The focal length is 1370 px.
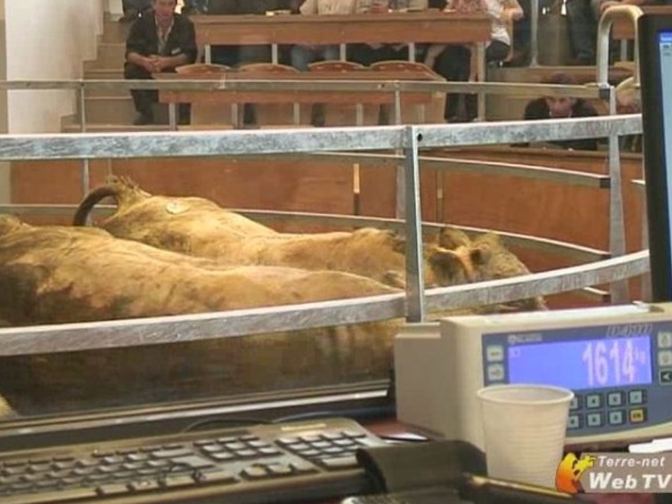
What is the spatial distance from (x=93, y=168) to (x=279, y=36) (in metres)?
2.55

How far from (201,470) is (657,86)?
65cm

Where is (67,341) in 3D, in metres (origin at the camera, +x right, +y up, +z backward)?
(-0.31, -0.11, -1.60)

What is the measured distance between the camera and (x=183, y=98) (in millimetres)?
6644

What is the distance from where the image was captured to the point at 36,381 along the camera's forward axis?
2.30 m

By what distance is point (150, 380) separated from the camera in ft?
7.20

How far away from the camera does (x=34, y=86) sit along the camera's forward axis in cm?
474

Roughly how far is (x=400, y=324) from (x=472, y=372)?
624 millimetres

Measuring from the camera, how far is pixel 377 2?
26.3 ft

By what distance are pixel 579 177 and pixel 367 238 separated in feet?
2.67

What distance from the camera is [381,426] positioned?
167 centimetres

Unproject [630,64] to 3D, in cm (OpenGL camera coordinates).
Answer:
(125, 80, -581)

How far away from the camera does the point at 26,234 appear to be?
2800mm

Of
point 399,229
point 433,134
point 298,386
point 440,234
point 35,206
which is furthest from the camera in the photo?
point 35,206

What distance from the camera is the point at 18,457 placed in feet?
4.85

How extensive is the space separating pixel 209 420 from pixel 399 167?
2357mm

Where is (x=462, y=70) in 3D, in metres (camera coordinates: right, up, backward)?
(0.70, 1.00, -7.55)

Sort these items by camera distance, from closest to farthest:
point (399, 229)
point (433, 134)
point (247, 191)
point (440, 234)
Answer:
point (433, 134)
point (440, 234)
point (399, 229)
point (247, 191)

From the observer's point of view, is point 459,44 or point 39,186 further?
point 459,44

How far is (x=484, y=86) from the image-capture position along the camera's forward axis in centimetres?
410

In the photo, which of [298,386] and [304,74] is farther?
[304,74]

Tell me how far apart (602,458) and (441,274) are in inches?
45.3

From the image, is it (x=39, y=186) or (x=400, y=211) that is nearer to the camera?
(x=400, y=211)
